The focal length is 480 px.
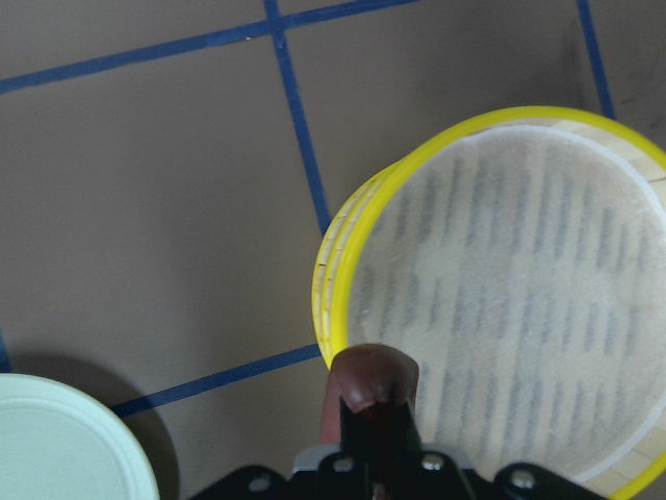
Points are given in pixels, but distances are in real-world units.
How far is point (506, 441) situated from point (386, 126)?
231 mm

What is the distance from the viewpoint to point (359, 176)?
0.364 metres

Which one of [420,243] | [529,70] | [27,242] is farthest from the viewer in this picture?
[529,70]

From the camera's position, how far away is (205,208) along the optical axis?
351 millimetres

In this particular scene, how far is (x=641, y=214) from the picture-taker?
286 millimetres

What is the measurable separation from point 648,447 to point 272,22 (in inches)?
14.49

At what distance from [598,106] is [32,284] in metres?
0.450

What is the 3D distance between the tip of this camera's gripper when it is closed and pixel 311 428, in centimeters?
21.6

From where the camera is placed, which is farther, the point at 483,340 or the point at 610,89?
the point at 610,89

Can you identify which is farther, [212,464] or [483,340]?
[212,464]

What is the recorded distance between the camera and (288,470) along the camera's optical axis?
14.11 inches

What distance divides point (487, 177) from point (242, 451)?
0.846 feet

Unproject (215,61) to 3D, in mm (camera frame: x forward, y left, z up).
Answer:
(351, 89, 136)

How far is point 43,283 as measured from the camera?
338mm

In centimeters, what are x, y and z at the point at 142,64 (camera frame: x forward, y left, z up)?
(34.5, 14.0, 13.3)

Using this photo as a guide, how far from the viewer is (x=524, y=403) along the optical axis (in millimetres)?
288

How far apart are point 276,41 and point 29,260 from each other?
0.236 m

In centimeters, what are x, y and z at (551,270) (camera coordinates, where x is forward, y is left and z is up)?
(29.0, -12.8, -1.3)

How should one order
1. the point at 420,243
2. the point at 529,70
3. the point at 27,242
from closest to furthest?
the point at 420,243
the point at 27,242
the point at 529,70

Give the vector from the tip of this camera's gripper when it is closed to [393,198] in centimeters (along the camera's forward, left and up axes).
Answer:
(10.7, -1.9, 8.7)

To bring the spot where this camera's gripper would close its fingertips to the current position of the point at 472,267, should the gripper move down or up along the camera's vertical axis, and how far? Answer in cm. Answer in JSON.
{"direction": "up", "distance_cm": 4.8}

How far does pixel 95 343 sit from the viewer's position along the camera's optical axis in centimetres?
34.2

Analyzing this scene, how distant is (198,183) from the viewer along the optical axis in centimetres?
35.0

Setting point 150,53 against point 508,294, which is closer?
point 508,294

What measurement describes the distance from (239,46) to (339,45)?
2.91 inches

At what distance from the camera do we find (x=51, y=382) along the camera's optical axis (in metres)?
0.313

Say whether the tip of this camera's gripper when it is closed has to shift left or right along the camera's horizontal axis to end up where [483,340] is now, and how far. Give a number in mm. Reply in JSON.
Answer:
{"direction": "right", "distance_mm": 74}
